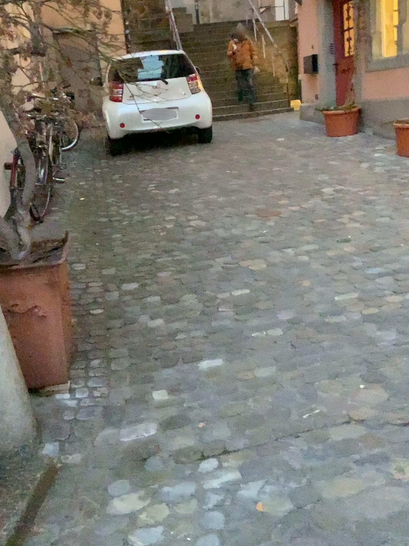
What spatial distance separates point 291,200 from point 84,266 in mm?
2008

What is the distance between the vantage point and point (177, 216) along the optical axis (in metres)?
4.89

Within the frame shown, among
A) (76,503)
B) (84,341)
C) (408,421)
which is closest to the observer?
(76,503)

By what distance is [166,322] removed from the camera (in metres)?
3.02

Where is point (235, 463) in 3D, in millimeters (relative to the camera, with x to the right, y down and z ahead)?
(103, 632, 1903)

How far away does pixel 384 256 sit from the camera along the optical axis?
3494 mm

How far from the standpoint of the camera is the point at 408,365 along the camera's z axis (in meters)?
2.34

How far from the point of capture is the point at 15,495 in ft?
5.84

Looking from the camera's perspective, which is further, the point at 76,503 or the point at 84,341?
the point at 84,341

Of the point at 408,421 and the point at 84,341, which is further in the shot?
the point at 84,341

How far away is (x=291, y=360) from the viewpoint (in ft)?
8.23

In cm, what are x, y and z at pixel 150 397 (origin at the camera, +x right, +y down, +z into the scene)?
(-22, 52, 237)

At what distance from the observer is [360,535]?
1573mm

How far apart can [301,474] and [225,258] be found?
2121 mm

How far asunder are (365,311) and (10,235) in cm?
174

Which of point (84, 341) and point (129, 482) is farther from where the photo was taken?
point (84, 341)

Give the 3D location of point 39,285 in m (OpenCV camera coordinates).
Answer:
(-0.67, 0.05, 2.25)

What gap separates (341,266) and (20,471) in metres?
2.22

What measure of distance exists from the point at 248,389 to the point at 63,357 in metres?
0.82

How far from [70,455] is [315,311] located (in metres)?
1.44

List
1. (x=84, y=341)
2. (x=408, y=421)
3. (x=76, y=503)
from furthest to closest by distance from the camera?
(x=84, y=341) → (x=408, y=421) → (x=76, y=503)

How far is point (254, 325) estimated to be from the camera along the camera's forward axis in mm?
2869

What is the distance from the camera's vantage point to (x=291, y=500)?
1715 millimetres
